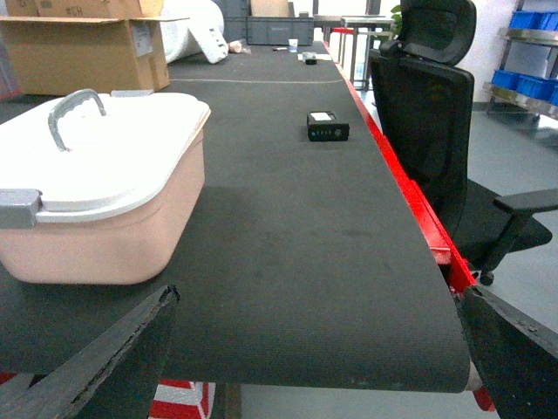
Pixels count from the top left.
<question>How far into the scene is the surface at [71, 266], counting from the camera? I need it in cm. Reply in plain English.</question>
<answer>The distance from the camera to the surface at [71, 266] is 37.9 cm.</answer>
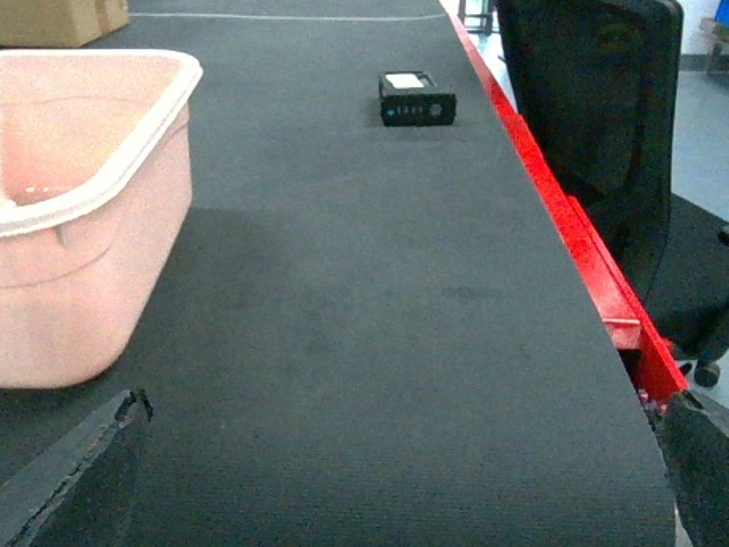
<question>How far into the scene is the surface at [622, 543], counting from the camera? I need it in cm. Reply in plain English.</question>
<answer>The distance from the camera to the surface at [622, 543] is 35.5 cm.</answer>
